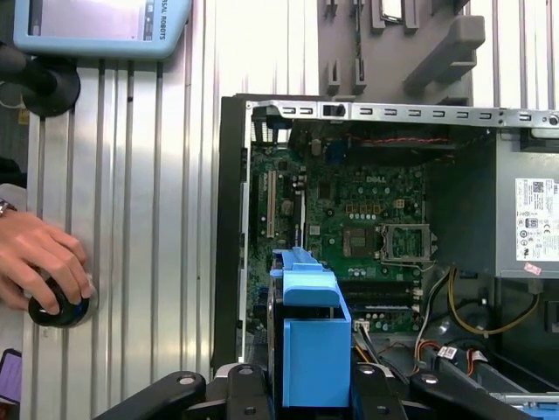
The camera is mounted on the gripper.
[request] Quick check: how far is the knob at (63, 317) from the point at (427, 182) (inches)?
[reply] 19.6
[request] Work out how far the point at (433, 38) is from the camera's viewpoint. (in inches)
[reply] 19.1
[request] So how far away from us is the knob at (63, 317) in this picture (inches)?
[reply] 16.6
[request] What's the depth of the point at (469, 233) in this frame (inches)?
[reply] 14.4
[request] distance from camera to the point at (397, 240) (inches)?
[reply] 18.1
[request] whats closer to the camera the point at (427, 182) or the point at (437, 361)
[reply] point at (437, 361)
